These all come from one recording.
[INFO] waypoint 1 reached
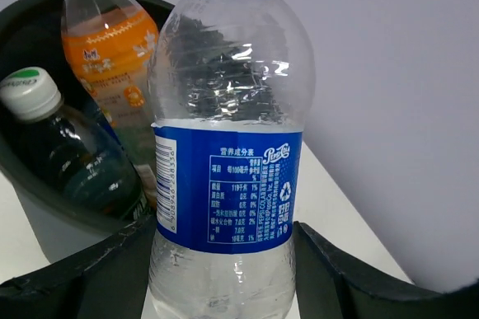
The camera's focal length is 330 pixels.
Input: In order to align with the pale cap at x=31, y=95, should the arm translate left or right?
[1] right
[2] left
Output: 2
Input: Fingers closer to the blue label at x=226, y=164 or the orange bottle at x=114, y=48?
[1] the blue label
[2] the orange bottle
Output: 1
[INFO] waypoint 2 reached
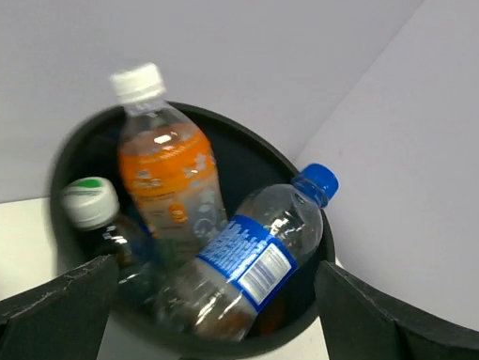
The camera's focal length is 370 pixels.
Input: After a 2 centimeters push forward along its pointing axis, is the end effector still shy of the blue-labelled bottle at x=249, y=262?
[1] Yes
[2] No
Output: 1
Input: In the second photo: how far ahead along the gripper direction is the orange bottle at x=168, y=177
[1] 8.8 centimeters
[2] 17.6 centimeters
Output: 1
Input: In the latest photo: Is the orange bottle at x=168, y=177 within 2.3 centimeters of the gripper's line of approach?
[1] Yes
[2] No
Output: 2
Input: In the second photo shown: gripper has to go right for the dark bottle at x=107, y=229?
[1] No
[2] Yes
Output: 1
